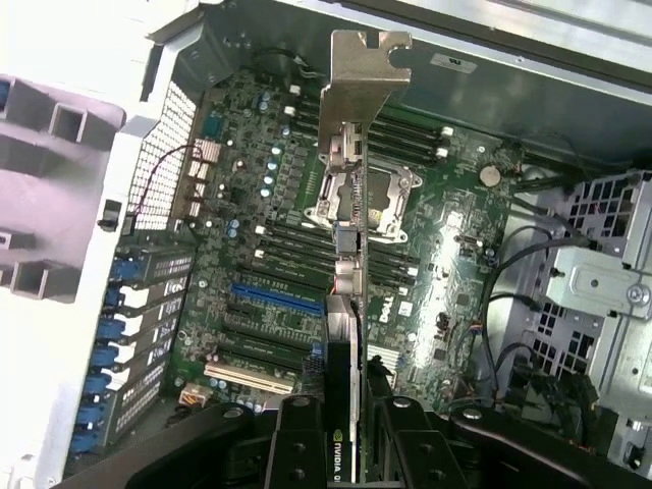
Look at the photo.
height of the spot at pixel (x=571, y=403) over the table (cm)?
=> 9 centimetres
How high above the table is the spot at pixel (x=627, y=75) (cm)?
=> 16 centimetres
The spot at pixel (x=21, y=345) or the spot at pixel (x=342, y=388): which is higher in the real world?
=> the spot at pixel (x=342, y=388)
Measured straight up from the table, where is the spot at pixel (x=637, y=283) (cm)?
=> 9 centimetres
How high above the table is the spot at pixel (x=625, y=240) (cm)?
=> 9 centimetres
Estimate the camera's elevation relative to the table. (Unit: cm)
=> 40 centimetres
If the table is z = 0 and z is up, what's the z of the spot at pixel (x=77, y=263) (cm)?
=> 0 centimetres
